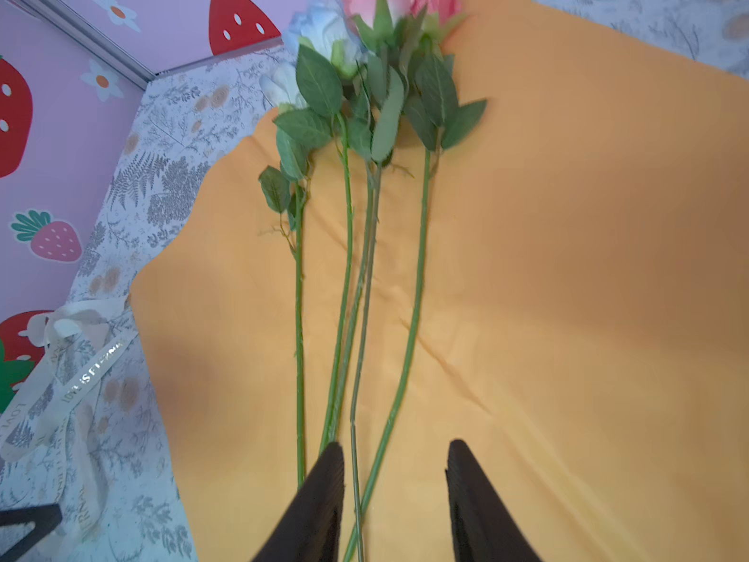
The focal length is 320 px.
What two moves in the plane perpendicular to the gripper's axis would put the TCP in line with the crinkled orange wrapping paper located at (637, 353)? right 15.4 cm / down 4.3 cm
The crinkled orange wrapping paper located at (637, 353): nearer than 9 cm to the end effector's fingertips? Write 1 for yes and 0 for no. 0
